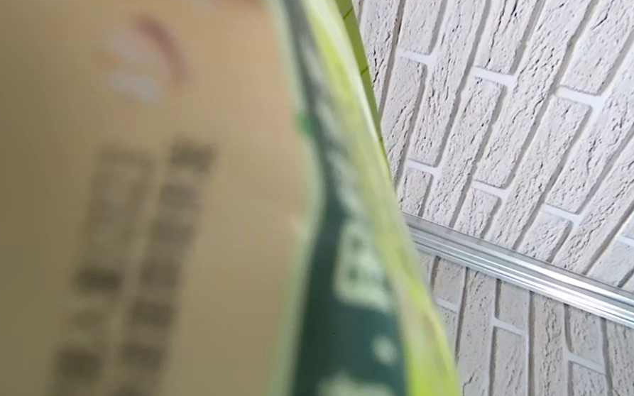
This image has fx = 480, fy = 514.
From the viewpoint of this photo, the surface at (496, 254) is 0.74 m away.
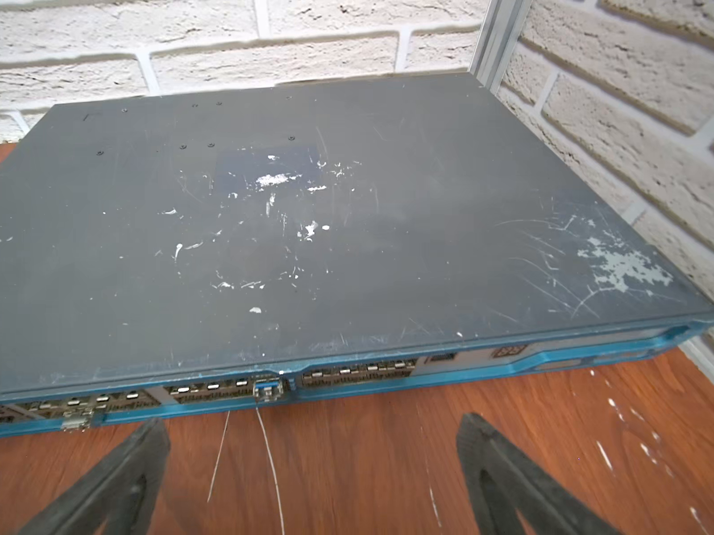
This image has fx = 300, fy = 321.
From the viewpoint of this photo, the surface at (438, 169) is 0.24 m away.
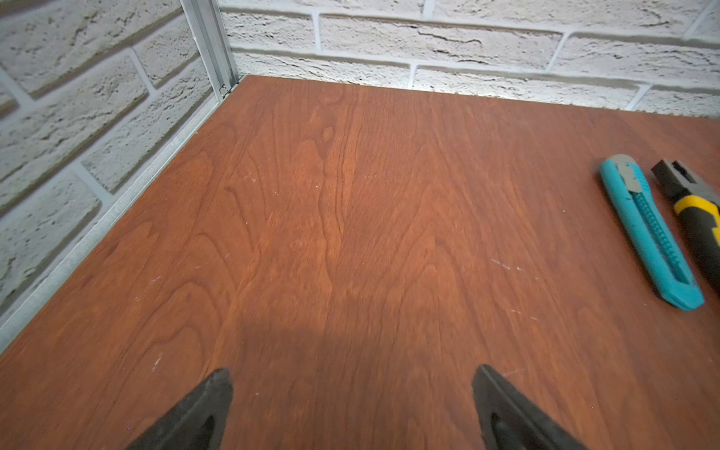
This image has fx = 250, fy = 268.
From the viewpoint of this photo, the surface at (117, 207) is 0.27 m away.
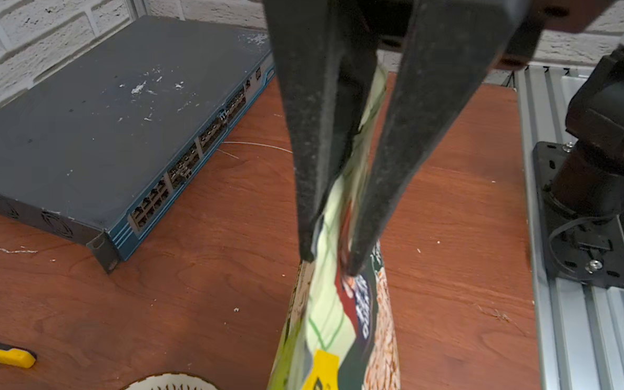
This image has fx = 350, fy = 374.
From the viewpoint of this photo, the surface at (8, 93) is 0.54 m away.
